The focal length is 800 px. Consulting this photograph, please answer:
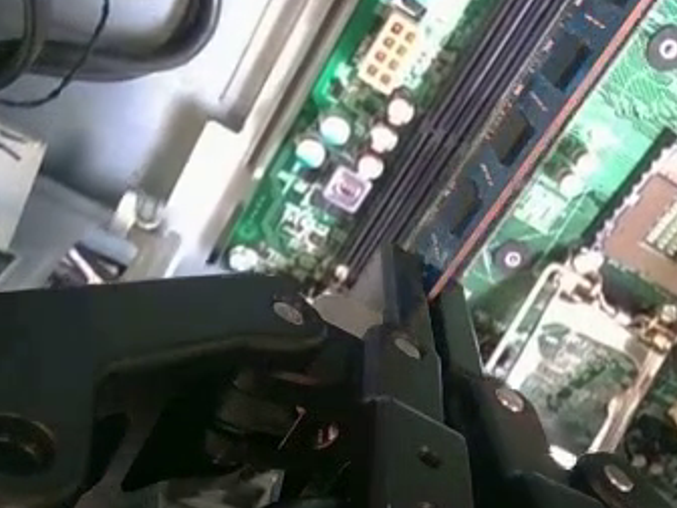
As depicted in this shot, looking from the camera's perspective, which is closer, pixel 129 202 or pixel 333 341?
pixel 333 341

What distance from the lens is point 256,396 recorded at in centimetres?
10.9

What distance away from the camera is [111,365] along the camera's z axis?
83 mm

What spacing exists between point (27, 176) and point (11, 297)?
0.403 ft

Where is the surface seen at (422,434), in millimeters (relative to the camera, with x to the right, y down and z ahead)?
(10, 22, 96)

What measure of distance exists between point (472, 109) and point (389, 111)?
2.4 cm

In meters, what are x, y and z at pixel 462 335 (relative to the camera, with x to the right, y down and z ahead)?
(0.022, 0.015, 0.142)

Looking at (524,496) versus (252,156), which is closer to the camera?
(524,496)

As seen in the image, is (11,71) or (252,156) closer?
(11,71)

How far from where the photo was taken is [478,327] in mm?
263

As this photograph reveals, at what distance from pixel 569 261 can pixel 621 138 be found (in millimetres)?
41

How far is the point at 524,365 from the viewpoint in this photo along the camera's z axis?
26.9cm

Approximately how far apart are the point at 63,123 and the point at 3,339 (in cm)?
18.7

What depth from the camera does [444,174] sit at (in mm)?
234

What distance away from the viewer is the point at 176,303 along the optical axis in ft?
0.33

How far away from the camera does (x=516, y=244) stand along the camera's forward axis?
0.25 metres

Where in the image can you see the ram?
[555,73]

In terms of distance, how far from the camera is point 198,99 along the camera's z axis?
0.25m
